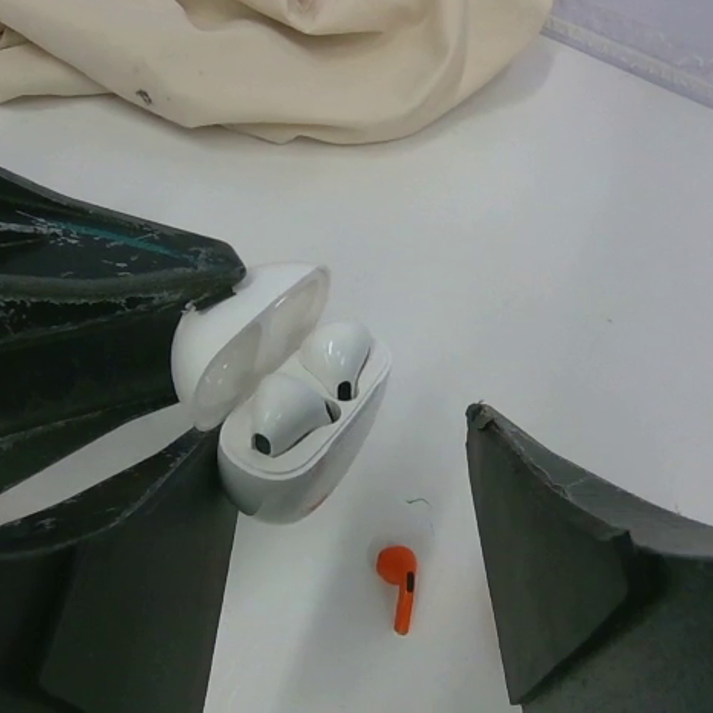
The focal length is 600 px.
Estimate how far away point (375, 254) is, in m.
0.33
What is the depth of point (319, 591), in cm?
23.7
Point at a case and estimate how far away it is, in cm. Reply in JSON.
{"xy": [311, 465], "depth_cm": 11.2}
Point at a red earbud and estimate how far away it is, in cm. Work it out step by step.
Position in the image: (398, 582)
Edge pixels: (397, 545), (397, 632)
Size in the image = 632 - 545 = 87 px
Physical size ~ 3.3 cm
Depth = focal length * physical size / size in the image = 600 * 3.3 / 87 = 22.8 cm
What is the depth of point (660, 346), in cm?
32.8
